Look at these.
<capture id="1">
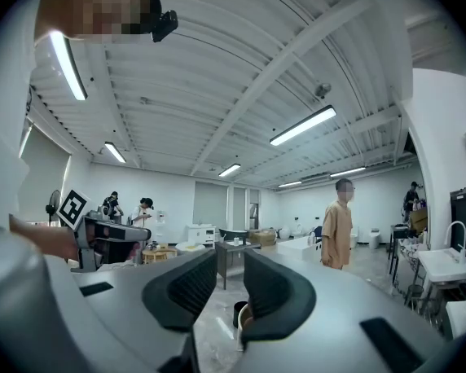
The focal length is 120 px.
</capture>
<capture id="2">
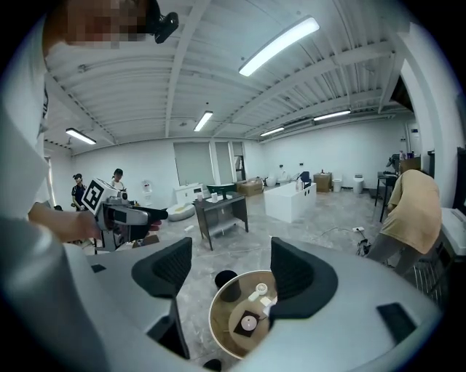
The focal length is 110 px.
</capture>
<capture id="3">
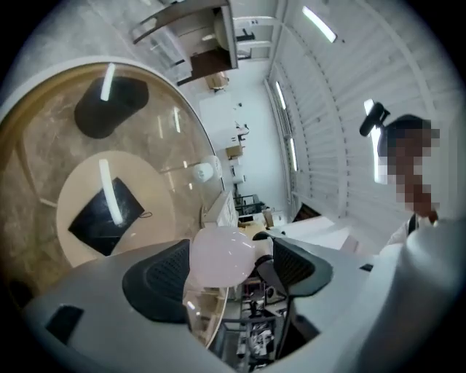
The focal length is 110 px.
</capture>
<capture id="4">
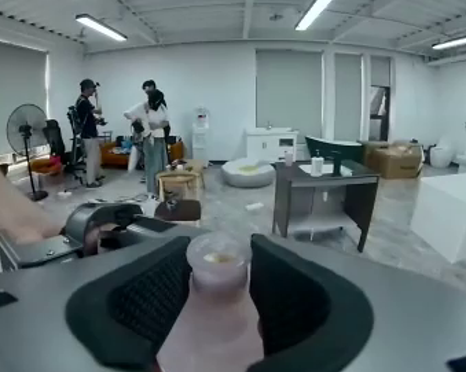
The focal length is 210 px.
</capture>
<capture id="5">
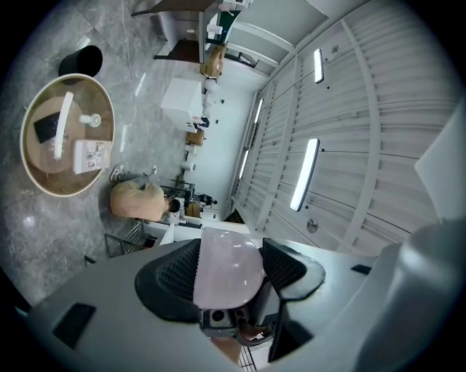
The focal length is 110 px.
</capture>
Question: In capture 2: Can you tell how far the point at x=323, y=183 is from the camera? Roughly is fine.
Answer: approximately 341cm

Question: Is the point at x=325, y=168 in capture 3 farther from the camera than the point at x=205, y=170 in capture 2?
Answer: nope

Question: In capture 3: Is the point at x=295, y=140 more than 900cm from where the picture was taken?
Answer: nope

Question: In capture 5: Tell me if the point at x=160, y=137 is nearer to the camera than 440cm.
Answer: yep

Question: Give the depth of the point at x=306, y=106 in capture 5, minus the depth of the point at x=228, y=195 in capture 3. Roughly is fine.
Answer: 154cm

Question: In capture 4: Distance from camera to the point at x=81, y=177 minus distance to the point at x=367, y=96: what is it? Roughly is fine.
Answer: approximately -79cm

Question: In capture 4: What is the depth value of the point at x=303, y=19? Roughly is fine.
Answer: approximately 229cm

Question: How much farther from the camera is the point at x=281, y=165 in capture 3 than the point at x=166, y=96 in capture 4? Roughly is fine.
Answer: 77cm

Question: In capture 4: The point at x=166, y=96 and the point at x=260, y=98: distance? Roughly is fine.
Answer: approximately 206cm

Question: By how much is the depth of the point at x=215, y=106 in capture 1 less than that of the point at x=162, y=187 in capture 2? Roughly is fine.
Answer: 195cm

